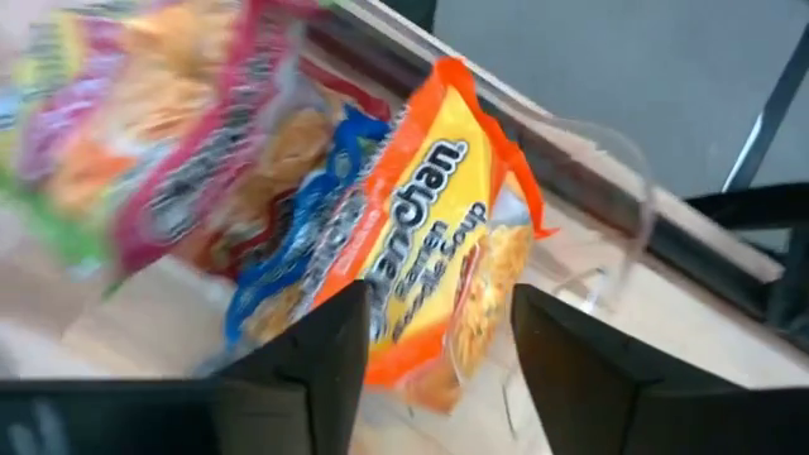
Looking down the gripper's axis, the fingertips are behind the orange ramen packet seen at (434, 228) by 4.5 cm.
